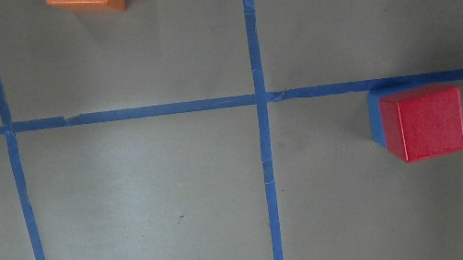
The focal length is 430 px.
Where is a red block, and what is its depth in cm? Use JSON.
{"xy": [422, 117], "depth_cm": 31.9}
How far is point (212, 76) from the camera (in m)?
0.41
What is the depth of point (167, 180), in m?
0.43
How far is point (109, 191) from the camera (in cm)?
43.0
